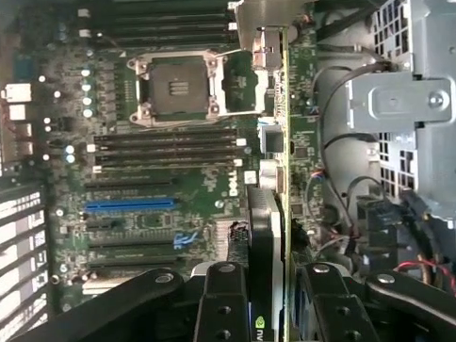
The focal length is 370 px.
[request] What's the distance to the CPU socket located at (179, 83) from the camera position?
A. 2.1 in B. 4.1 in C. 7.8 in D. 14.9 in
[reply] D
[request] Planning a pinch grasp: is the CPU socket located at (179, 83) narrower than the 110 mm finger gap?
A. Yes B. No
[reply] A
